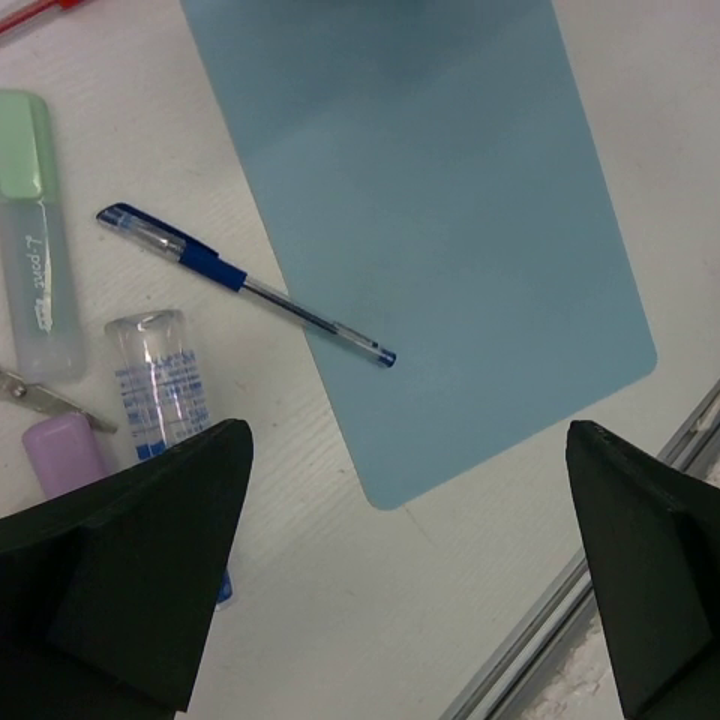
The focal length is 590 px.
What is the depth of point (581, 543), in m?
0.36
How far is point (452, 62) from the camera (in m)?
0.33
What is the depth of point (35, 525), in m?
0.08
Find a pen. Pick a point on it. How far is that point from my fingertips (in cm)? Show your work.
Where the fingertips would meet: at (406, 432), depth ≈ 14.9 cm
Pen: at (128, 221), depth ≈ 25.5 cm
Ahead = object depth - fingertip depth = 25.5 - 14.9 = 10.6 cm
Right of the fingertips ≈ -12.6 cm
Down from the fingertips ≈ -8.0 cm
Total distance = √(ahead² + right² + down²) = √(10.6² + (-12.6)² + (-8.0)²) = 18.3 cm
